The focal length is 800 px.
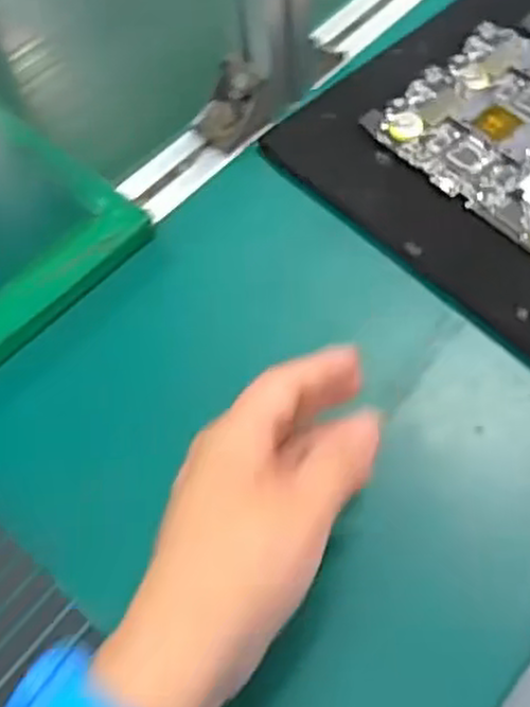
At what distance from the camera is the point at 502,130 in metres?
0.470

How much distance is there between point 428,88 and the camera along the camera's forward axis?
493 millimetres

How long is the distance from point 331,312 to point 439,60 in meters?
0.202

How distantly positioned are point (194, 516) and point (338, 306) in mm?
187

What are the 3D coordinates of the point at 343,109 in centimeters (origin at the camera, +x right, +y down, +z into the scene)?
(5.1, -15.7, 49.6)

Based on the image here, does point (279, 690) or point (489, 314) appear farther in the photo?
point (489, 314)

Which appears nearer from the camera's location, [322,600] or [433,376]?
[322,600]

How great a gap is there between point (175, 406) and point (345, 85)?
0.799 feet

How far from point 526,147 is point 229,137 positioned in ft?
0.605

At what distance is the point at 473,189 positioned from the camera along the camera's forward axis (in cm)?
45.9

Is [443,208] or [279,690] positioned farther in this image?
[443,208]

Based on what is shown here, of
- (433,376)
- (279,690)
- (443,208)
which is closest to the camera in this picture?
(279,690)

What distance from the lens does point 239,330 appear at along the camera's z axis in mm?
438

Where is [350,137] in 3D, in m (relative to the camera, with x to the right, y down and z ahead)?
(0.054, -0.137, 0.487)

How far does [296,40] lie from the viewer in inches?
18.78

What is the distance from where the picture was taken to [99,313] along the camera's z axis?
449 millimetres

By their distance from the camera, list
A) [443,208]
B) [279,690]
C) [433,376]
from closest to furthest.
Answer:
1. [279,690]
2. [433,376]
3. [443,208]

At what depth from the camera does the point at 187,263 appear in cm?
46.1

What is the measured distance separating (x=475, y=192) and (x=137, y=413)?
0.231 metres

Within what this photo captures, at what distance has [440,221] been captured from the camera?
454mm

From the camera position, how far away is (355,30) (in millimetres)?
548

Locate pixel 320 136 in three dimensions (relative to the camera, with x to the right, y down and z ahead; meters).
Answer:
(0.035, -0.138, 0.490)

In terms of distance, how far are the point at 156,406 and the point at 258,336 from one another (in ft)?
0.216
